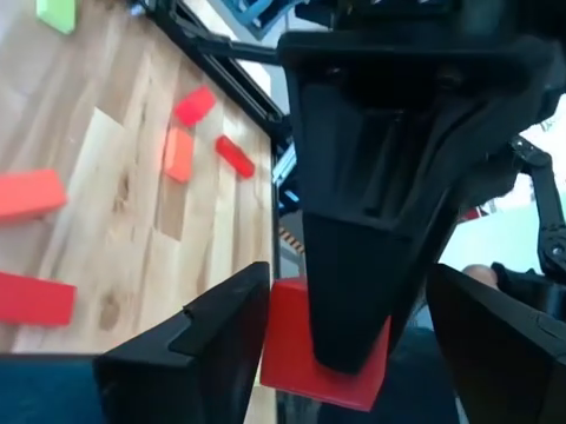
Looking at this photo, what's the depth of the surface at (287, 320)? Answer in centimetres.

~10.5 cm

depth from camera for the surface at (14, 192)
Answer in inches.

~11.4 in

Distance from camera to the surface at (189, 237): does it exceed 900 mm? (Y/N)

N

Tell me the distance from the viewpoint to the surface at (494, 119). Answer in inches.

~3.3 in

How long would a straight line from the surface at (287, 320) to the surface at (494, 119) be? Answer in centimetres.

~7.3 cm

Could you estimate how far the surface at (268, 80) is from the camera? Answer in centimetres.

~78.3 cm

